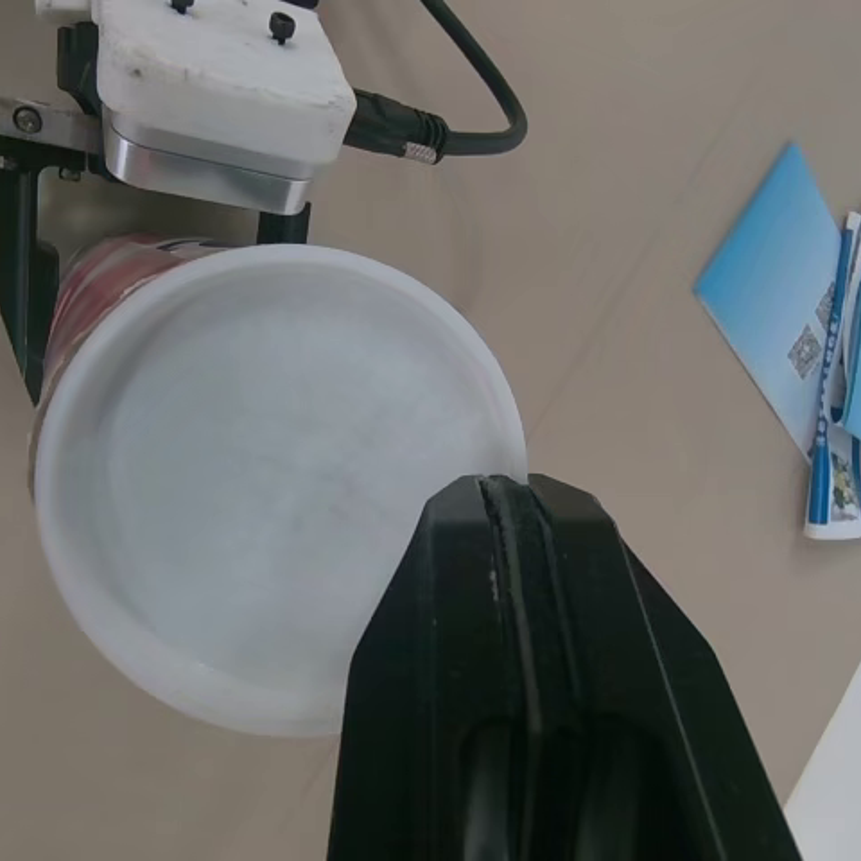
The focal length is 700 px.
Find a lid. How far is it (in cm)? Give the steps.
Location: (266, 487)
Opposite edges: (116, 664), (404, 275)
Size in pixels = sqrt((404 - 116)**2 + (664 - 275)**2) = 484 px
Physical size ~ 6.6 cm
Depth = focal length * physical size / size in pixels = 700 * 6.6 / 484 = 9.5 cm
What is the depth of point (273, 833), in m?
0.286
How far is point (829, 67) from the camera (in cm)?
38.2
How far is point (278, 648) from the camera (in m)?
0.105
